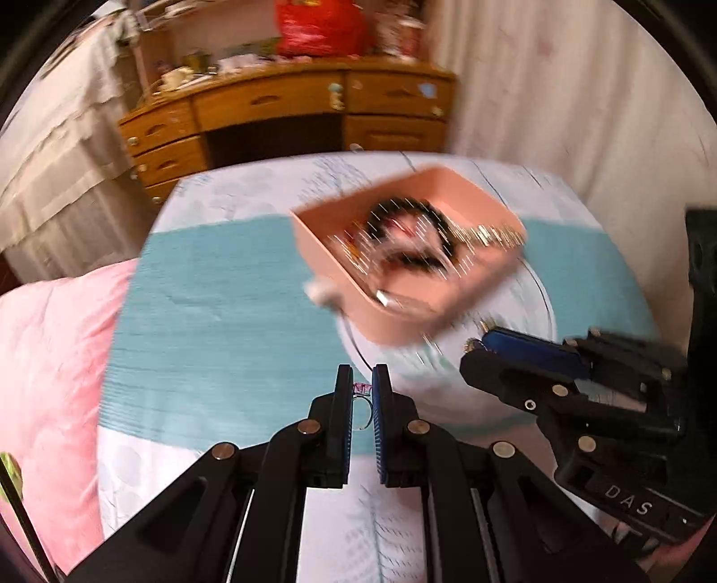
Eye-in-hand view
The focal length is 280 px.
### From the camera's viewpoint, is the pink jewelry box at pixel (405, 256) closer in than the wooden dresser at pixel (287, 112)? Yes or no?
yes

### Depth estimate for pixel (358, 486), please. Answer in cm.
Pixel (358, 486) is at a depth of 14.7 cm.

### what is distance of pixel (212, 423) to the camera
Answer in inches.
In this image, the depth of pixel (212, 423) is roughly 6.5 in.

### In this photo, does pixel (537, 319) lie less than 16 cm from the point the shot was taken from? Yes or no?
no

